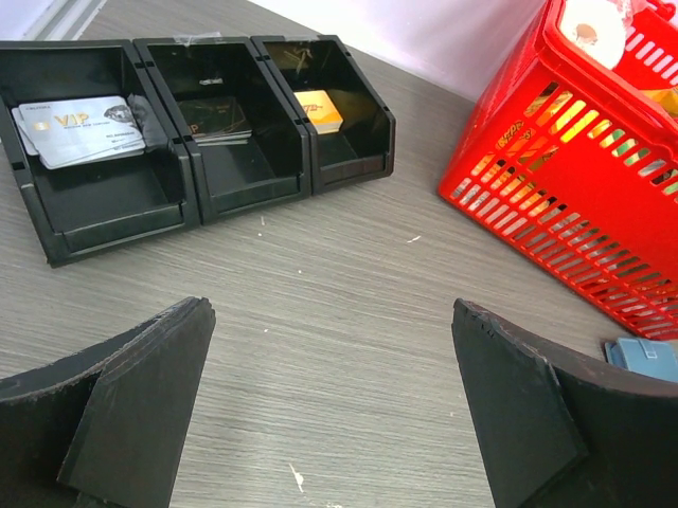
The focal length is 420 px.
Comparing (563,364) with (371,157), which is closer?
(563,364)

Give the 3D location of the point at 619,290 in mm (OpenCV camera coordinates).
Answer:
(356, 44, 525)

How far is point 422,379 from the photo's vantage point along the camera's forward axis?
41.9cm

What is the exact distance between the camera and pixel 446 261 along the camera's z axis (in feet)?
1.66

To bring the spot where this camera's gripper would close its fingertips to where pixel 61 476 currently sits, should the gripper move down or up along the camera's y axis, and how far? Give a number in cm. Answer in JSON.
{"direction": "down", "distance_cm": 1.8}

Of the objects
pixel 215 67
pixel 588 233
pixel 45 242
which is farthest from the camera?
pixel 588 233

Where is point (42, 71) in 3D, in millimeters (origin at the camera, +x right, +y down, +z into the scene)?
(-257, -160, 355)

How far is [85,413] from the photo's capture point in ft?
0.24

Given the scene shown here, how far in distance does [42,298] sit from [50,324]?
0.02 meters

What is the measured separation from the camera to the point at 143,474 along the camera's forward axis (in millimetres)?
96

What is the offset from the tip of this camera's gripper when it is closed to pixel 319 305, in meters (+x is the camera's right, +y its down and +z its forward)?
(-0.017, 0.030, 0.264)

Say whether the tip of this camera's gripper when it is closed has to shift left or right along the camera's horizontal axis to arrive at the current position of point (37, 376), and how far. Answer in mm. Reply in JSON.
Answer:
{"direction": "left", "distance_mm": 54}

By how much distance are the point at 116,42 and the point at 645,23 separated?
2.088 feet

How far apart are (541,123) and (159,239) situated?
1.279 ft

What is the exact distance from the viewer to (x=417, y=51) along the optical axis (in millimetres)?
677

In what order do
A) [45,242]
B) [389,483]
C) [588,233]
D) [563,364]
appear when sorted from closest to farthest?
1. [563,364]
2. [45,242]
3. [389,483]
4. [588,233]

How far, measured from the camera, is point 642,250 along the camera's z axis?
0.46m

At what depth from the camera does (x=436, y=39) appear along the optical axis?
2.155 feet

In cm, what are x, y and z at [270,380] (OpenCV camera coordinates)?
(-6.0, 10.8, 36.2)

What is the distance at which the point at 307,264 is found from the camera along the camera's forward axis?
1.409ft

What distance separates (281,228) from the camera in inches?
17.21

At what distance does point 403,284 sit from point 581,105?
250 millimetres

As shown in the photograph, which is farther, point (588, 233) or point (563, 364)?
point (588, 233)

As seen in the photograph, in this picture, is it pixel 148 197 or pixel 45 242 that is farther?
pixel 148 197

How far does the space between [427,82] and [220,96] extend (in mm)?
359

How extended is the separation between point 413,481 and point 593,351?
0.32m

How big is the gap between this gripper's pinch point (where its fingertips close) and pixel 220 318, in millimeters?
246
